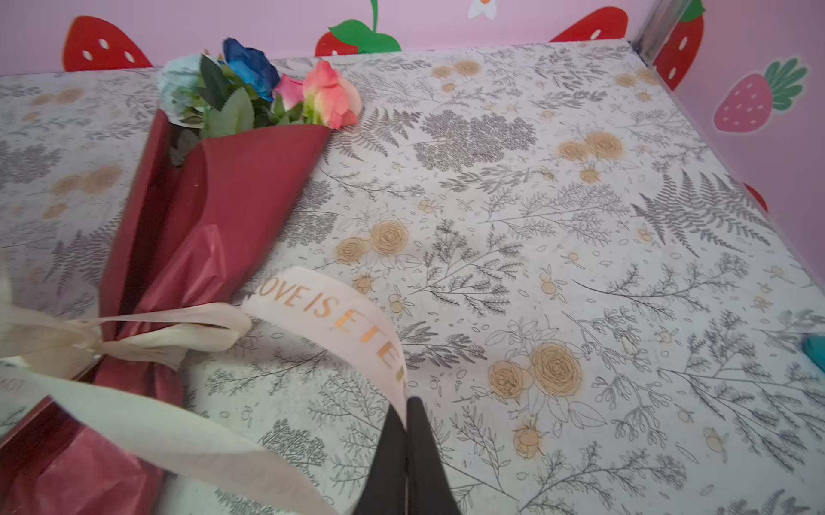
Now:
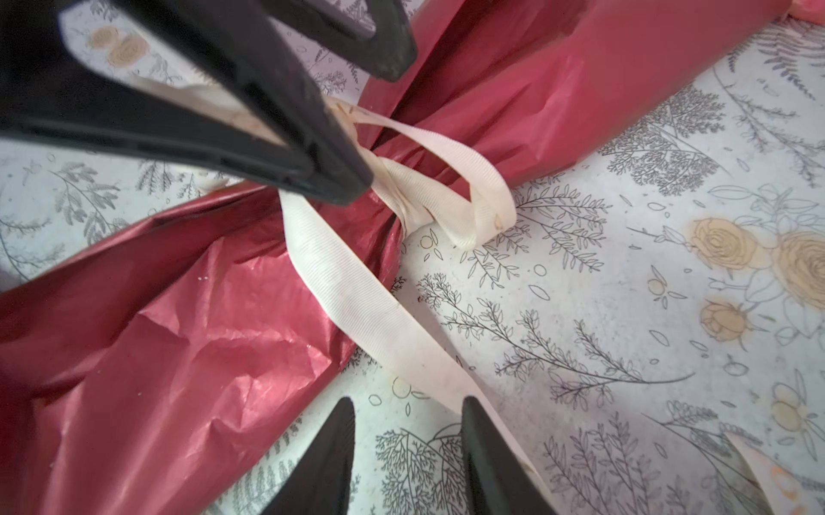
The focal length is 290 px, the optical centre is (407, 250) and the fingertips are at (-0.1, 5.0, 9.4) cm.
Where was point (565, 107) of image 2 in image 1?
[221, 248]
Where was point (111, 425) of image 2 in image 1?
out of view
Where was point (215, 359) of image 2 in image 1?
out of view
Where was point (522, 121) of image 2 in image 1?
[205, 265]
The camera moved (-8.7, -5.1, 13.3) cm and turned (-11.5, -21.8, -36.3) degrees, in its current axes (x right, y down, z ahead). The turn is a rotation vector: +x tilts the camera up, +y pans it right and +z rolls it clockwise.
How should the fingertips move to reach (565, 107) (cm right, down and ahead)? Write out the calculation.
Same point in image 1: (221, 248)
Lens distortion: small
Corrected for the turn = (221, 248) rotated by (11.5, 21.8, 36.3) degrees = (389, 127)
Shift in x = 389 - 565 = -176 px
Pixels from centre = 389 - 407 = -18 px
Depth = (focal length * move right - pixels from centre * move ahead) / shift = (290 * (-8.7) - (-18) * 13.3) / (-176) = (-2523 - (-239.4)) / (-176) = -2283.6 / (-176) = 13.0 cm
Right of the camera ~ 7.1 cm
Down from the camera ~ -6.0 cm
Offset = (right, down, depth) - fingertips = (7.1, -6.0, 13.0) - (-0.1, 5.0, 9.4) = (7.2, -11.0, 3.6) cm
Would the fingertips close on that exact spot? no
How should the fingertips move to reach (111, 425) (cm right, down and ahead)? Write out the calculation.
Same point in image 1: out of view, so can't triangulate
Estimated depth ~ 10.8 cm
Right of the camera ~ -11.1 cm
Down from the camera ~ 6.2 cm
Offset = (right, down, depth) - fingertips = (-11.1, 6.2, 10.8) - (-0.1, 5.0, 9.4) = (-11.0, 1.2, 1.4) cm
Would the fingertips close on that exact spot? no
